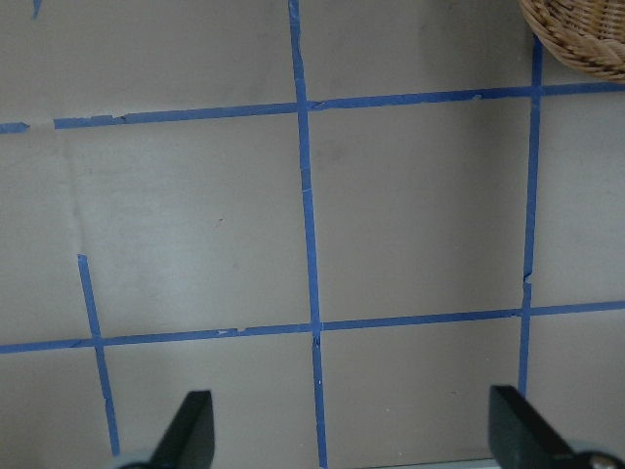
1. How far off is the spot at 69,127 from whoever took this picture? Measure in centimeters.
45.6 cm
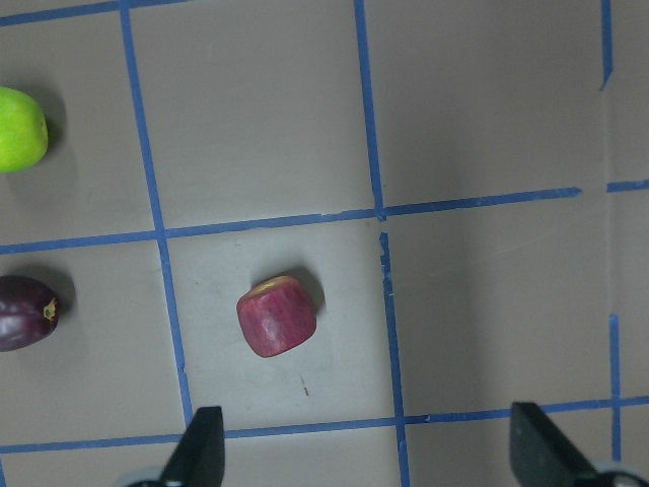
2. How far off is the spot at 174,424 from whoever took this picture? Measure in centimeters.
54.5 cm
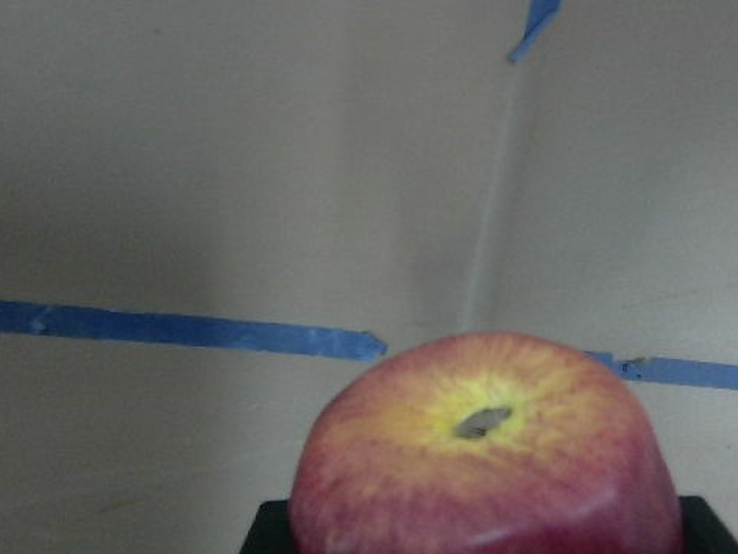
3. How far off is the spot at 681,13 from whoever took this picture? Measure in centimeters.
23.3 cm
